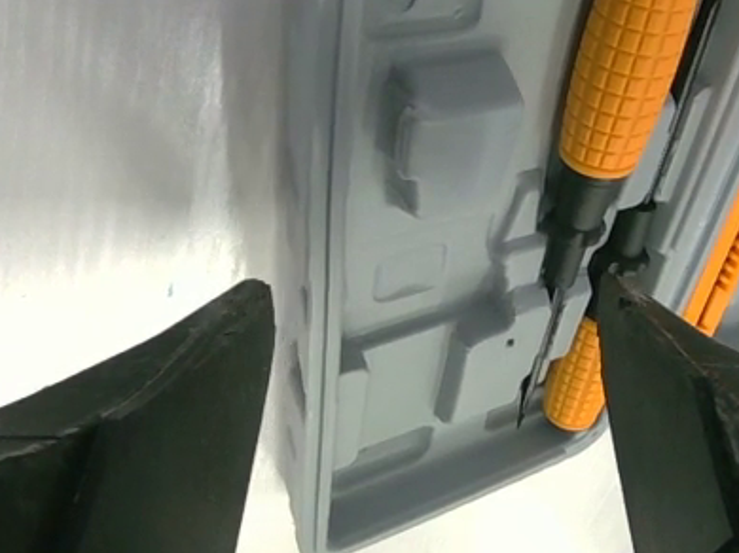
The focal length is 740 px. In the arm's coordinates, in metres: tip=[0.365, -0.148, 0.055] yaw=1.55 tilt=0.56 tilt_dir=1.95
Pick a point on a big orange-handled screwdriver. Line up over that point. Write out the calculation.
Big orange-handled screwdriver: pixel (639, 19)
Spot straight below the gripper: (365, 213)
Offset right in the image ≈ 0.060 m
Offset up in the image ≈ 0.040 m
Image right, in the arm's axes = (cos(yaw), sin(yaw)) = (cos(1.55), sin(1.55)) = (0.021, 1.000)
Image up, in the arm's axes = (-sin(yaw), cos(yaw)) = (-1.000, 0.021)
Move = offset right * image right + offset up * image up = 0.060 * (0.021, 1.000) + 0.040 * (-1.000, 0.021) = (-0.039, 0.061) m
New position = tip + move = (0.365, -0.148) + (-0.039, 0.061) = (0.326, -0.087) m
Length of the move = sqrt((-0.039)^2 + 0.061^2) = 0.072 m
Lined up before moving (within 0.02 m)? 0.072 >= 0.02, so no
